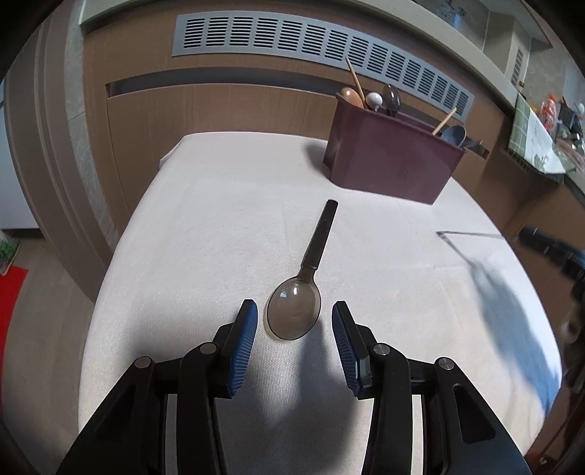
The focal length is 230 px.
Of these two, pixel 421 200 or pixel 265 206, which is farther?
pixel 421 200

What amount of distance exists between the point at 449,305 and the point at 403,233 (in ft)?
0.32

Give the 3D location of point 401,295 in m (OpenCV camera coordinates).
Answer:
(0.091, 0.041, 0.171)

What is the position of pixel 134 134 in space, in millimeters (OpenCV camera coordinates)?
(-292, -207, 298)

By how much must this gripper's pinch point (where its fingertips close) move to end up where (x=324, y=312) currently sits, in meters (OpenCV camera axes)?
(0.022, 0.011, 0.020)

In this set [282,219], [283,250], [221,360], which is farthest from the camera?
[282,219]

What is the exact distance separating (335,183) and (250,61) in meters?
0.24

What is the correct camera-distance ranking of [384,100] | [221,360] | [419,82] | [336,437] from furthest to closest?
1. [419,82]
2. [384,100]
3. [336,437]
4. [221,360]

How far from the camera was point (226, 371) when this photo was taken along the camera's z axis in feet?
0.23

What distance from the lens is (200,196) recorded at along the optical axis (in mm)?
211

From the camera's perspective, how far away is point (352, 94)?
0.748 feet

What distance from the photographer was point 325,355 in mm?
129

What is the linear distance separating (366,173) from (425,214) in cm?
10.5

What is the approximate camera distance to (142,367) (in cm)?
6.0

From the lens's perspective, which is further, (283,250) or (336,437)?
(283,250)

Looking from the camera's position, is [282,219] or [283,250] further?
[282,219]

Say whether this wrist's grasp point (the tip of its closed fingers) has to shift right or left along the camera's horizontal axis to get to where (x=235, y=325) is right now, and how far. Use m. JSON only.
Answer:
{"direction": "left", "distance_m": 0.026}

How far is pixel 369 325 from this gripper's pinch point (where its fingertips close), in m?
0.06

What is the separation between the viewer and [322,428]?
96mm

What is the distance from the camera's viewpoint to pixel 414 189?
10.73 inches

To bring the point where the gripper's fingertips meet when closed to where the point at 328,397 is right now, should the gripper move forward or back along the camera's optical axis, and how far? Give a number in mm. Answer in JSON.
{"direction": "back", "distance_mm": 20}

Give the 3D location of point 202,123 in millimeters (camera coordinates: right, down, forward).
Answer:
(-155, -210, 319)

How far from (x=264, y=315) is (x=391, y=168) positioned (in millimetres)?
224

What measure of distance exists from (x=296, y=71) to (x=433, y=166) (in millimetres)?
250

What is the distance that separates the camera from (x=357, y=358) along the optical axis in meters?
0.07

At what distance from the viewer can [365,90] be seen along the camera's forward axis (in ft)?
1.00

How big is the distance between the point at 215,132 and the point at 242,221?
0.787ft
